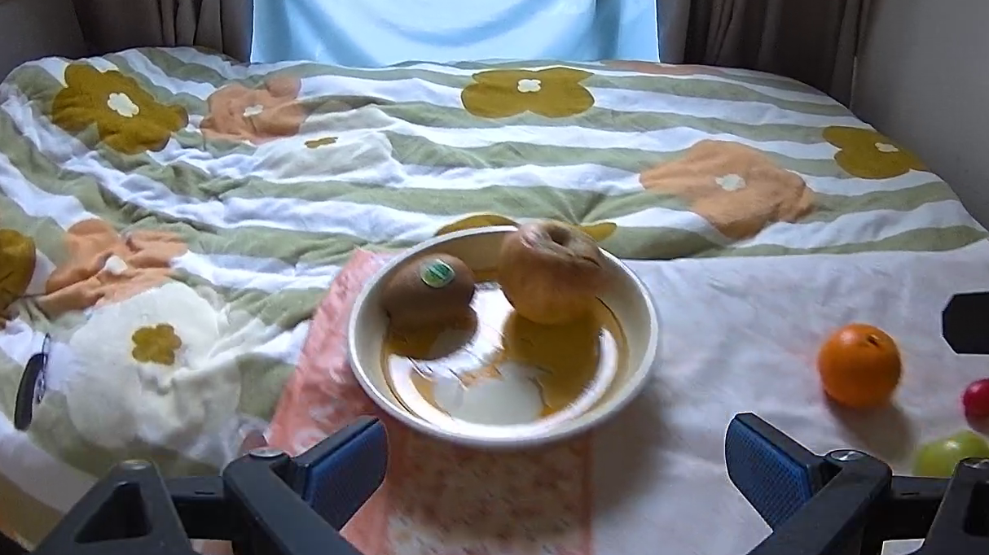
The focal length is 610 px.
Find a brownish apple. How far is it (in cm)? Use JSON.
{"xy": [553, 271], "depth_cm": 38.3}
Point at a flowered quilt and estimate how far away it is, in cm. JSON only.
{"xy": [406, 161], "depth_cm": 98.9}
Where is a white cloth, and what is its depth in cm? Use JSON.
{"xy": [732, 308], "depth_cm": 44.9}
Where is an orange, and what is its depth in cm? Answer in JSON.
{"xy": [859, 364], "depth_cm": 35.3}
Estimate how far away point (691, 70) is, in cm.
132.7
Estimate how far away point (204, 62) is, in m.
1.268
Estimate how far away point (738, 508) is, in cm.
31.7
